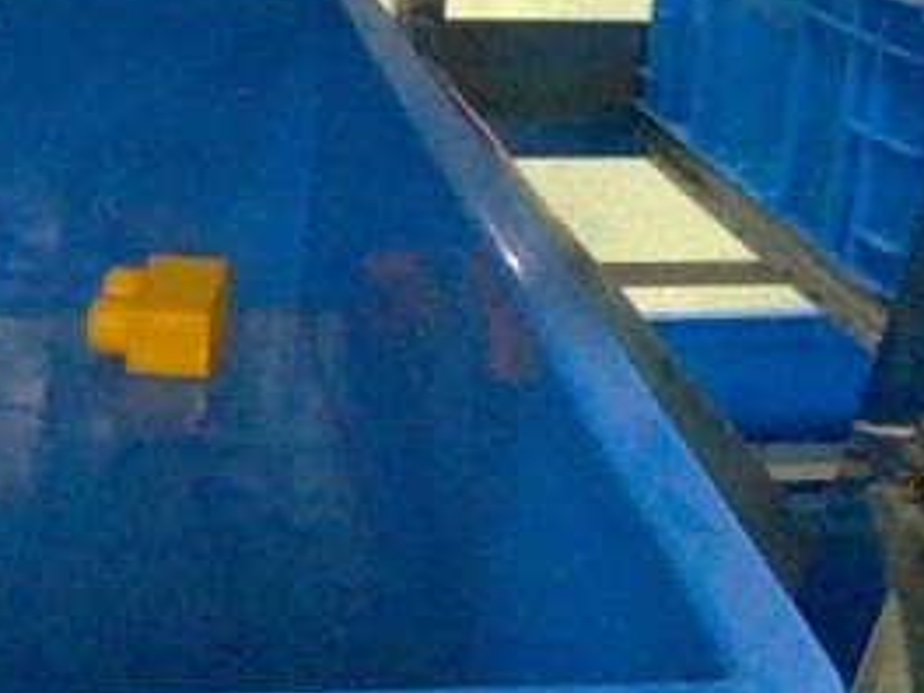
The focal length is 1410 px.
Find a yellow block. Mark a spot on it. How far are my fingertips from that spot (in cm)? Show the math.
Where the fingertips would meet: at (389, 484), depth ≈ 10.0 cm
Yellow block: at (155, 316), depth ≈ 62.5 cm
Forward = object depth - fingertip depth = 62.5 - 10.0 = 52.5 cm
Right of the fingertips ≈ -5.8 cm
Down from the fingertips ≈ 4.4 cm
Straight-line distance = sqrt(forward^2 + right^2 + down^2) = sqrt(52.5^2 + (-5.8)^2 + 4.4^2) = 53.0 cm
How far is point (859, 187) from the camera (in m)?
0.778
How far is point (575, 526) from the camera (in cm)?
29.6
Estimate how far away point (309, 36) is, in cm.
65.4
